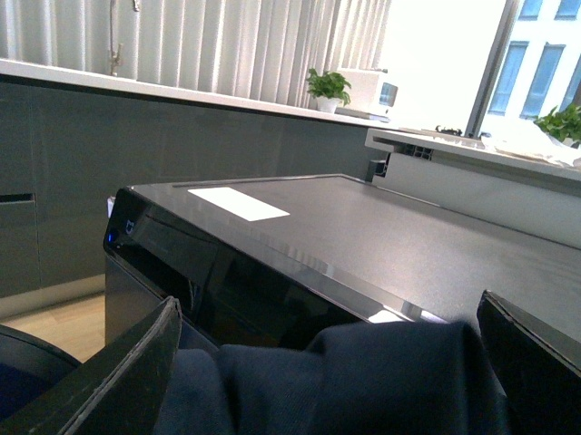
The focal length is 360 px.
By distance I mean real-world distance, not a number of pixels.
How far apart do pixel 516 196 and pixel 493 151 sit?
99 millimetres

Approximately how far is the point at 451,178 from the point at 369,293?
1.731 ft

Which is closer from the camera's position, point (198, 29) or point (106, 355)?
point (106, 355)

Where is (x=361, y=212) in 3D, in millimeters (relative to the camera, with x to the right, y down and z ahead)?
(112, -15, 575)

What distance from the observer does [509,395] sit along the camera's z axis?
0.088m

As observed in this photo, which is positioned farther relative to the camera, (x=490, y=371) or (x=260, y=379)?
(x=260, y=379)

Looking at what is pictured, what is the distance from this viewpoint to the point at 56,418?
60mm

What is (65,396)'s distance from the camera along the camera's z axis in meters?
0.065

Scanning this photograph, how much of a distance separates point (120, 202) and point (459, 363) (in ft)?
1.461

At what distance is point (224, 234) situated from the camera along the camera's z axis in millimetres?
370

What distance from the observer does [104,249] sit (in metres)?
0.459

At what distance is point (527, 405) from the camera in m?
0.082

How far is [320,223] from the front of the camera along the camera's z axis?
1.581 feet

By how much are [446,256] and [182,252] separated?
1.049 ft

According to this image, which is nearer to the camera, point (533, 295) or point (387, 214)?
point (533, 295)

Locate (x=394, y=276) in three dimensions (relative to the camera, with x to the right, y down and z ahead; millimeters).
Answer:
(103, 55, 361)

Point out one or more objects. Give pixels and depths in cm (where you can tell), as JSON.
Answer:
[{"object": "pale bench", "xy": [182, 86]}, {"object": "small potted plant", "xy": [327, 88]}, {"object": "clothes", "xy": [363, 380], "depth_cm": 10.5}, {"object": "dark-topped appliance", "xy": [381, 227], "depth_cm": 51.8}]

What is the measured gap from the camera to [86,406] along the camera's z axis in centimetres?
6.3
